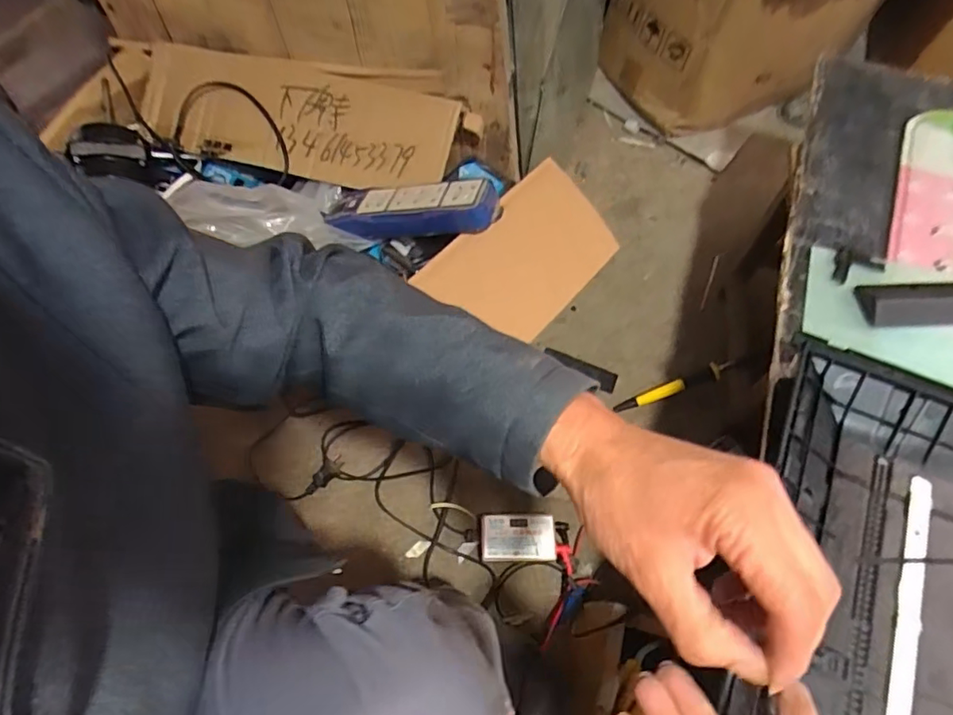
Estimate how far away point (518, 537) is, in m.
0.714
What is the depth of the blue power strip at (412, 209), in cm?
61.8
